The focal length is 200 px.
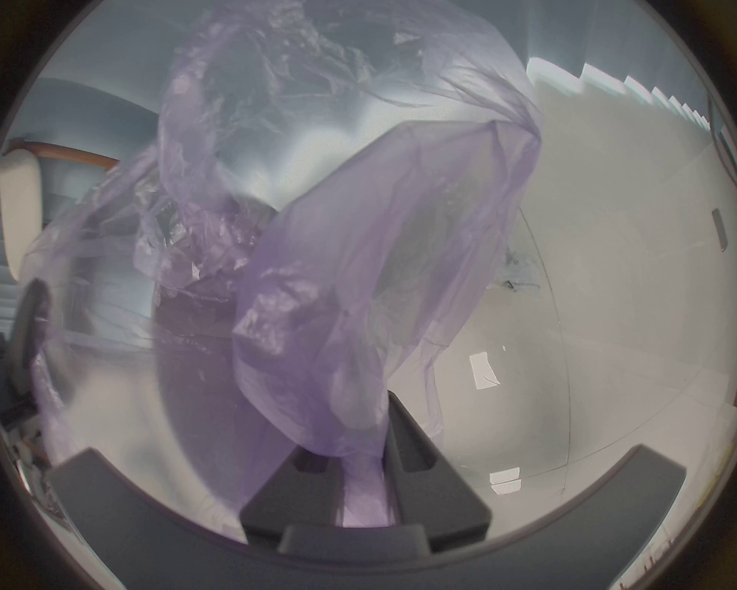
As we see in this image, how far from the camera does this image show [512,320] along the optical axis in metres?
0.25

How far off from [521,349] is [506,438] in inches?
5.95

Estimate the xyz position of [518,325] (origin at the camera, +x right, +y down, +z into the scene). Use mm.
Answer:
(225, 44, 248)

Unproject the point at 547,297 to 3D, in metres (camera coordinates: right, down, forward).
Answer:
(0.268, 0.003, 0.232)

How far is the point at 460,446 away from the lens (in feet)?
0.87

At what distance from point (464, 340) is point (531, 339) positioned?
10.5cm

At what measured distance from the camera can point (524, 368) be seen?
0.24 meters

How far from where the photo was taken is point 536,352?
234mm

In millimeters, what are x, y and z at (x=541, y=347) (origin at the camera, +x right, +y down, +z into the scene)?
(260, 76, 230)

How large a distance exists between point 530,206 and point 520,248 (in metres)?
0.08

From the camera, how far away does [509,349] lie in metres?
0.25

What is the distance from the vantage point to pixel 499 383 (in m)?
0.25

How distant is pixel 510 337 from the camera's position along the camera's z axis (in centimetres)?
25.3

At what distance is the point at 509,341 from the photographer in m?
0.25

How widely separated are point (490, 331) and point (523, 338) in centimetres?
5.2

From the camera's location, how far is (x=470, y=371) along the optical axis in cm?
27.4

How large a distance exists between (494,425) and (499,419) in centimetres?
1.3
